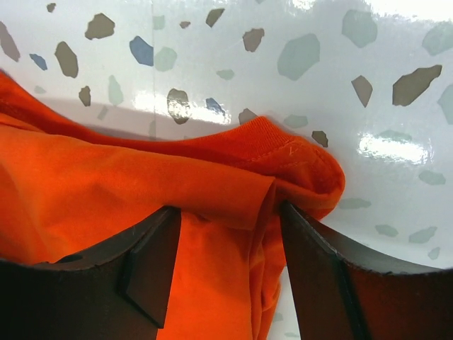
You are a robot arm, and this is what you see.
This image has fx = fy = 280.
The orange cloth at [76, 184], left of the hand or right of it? left
